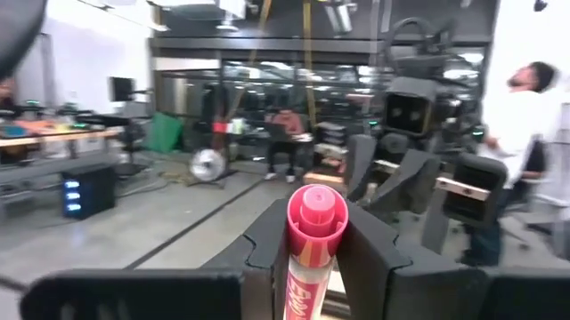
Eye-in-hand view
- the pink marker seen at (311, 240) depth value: 0.08 m.
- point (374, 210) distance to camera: 0.23 m.
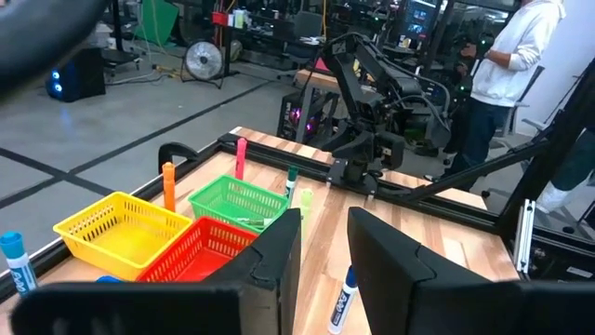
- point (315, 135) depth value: 2.57 m.
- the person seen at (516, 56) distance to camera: 1.69 m.
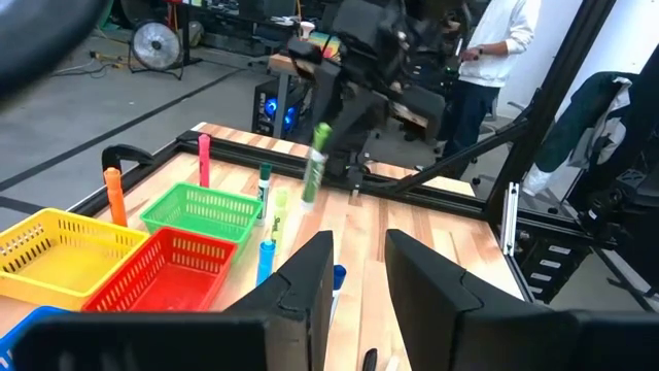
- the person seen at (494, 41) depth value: 1.87 m.
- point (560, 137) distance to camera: 2.07 m.
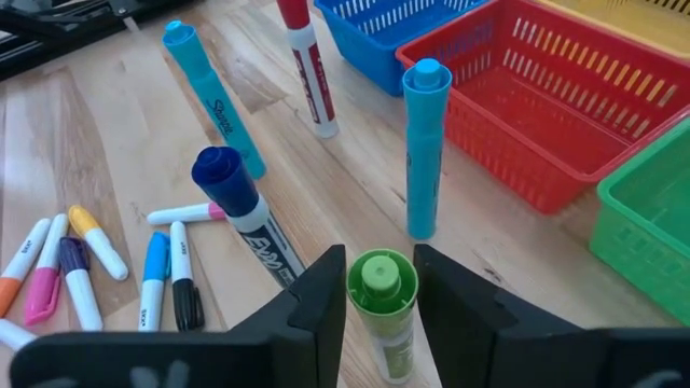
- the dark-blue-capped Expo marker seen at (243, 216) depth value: 0.14 m.
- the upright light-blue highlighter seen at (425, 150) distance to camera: 0.16 m.
